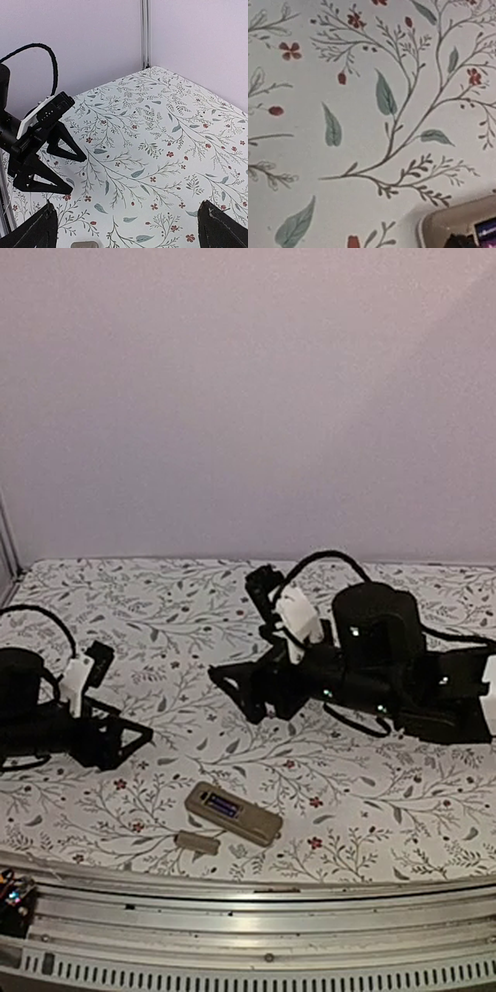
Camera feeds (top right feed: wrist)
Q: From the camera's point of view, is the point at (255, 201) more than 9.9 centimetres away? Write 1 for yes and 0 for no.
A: 1
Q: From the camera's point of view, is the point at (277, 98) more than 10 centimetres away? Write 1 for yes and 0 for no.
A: 1
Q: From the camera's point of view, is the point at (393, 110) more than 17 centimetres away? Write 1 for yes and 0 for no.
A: 1
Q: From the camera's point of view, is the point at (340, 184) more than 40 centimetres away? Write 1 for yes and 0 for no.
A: 0
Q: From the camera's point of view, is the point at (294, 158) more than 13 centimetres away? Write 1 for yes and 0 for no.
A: 1
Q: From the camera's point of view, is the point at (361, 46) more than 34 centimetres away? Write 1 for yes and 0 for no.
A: 0
